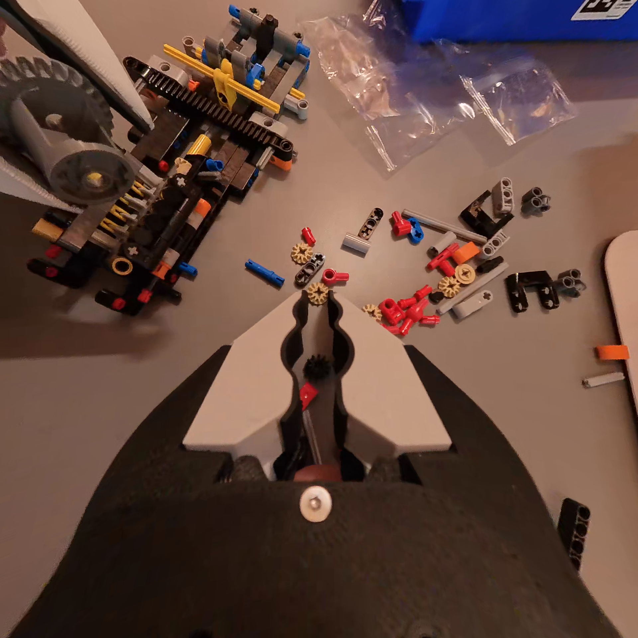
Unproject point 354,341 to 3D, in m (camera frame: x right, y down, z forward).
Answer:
(0.013, 0.008, 0.097)

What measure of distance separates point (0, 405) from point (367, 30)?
1.006 ft

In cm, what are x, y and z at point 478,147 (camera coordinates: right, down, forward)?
(11.1, -11.9, 18.6)

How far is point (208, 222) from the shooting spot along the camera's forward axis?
0.15m

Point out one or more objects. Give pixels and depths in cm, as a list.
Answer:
- blue pin (264, 272): 15.1 cm
- black beam (575, 531): 13.3 cm
- small tan gear (317, 293): 15.6 cm
- assembly (214, 138): 16.6 cm
- blue bin (517, 20): 19.1 cm

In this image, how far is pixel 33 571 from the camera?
119 millimetres

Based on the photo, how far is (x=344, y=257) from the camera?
16.2 cm

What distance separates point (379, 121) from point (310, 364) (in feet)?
0.54

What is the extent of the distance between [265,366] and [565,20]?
32.2 cm

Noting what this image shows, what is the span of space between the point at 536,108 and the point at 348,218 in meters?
0.16

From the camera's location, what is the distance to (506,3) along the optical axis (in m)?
0.18

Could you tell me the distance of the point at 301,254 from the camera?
15.6 cm

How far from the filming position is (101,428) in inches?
5.24

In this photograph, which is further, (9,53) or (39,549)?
(9,53)

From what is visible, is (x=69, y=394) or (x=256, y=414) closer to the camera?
(x=256, y=414)

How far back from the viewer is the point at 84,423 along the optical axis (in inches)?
5.23

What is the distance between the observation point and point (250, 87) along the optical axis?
0.15 metres

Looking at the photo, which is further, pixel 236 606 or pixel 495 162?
pixel 495 162
